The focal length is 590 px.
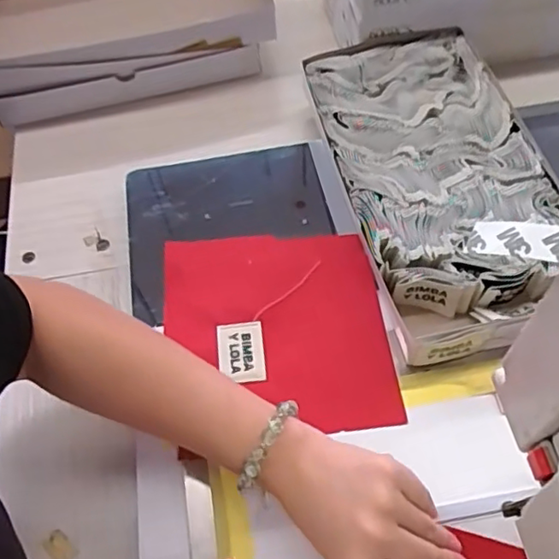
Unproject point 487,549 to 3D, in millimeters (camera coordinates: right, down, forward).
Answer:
(130, 169, 367)

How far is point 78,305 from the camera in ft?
1.24

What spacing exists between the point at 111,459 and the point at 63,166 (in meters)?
0.30

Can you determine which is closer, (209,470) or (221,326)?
(209,470)

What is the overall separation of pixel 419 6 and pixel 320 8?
6.61 inches

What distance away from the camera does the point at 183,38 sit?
0.58 metres

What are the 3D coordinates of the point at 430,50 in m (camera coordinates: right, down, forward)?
(0.143, -0.216, 0.574)

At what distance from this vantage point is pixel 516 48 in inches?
24.15

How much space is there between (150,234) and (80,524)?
0.24 metres

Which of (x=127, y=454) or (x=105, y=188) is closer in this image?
(x=127, y=454)

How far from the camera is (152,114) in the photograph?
624mm

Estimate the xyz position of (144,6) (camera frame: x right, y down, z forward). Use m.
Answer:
(-0.147, -0.298, 0.658)

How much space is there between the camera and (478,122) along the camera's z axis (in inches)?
20.67

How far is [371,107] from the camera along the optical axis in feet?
1.78

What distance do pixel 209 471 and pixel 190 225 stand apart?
219 mm

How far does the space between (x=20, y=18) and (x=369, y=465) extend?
59.3 cm

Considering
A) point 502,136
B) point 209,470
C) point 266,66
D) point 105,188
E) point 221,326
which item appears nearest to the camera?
point 209,470

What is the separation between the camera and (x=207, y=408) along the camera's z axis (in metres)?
0.38

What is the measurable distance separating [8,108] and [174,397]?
38.3 centimetres

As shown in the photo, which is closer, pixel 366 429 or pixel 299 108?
pixel 366 429

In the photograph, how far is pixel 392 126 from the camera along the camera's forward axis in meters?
0.53

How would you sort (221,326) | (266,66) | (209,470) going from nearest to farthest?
(209,470) → (221,326) → (266,66)

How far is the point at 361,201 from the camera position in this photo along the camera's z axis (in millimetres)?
486
